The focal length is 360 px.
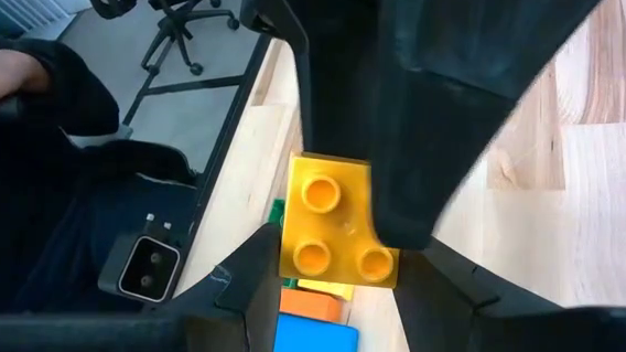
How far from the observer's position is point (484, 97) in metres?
0.066

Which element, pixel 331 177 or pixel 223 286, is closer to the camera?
pixel 223 286

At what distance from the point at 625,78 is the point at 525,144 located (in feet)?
0.250

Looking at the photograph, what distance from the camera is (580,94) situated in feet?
0.800

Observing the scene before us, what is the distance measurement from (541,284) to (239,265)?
0.193 m

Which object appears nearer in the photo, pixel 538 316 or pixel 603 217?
pixel 538 316

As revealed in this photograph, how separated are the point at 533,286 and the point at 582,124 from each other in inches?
4.47

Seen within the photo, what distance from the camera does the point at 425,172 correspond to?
0.071m

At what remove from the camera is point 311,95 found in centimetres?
11.1

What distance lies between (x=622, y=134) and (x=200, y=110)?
1843 mm

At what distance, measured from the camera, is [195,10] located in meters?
2.297

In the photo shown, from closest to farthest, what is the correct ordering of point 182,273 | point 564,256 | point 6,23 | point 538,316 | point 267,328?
1. point 538,316
2. point 267,328
3. point 564,256
4. point 182,273
5. point 6,23

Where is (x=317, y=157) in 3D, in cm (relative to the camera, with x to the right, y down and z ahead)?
(0.1, -0.5, 9.3)

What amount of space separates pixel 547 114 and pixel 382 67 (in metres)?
0.232

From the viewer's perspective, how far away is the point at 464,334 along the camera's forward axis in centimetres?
6.4

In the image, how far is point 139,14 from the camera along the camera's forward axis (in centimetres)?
281.2

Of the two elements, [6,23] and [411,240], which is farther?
[6,23]

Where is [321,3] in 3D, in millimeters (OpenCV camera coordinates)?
(3, -55, 115)

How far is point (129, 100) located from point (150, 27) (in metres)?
0.763

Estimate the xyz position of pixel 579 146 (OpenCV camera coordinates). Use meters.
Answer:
(0.168, -0.019, 0.227)

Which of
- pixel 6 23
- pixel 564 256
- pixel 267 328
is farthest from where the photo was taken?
pixel 6 23

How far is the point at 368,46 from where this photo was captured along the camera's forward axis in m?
0.121

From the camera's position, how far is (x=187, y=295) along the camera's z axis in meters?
0.063
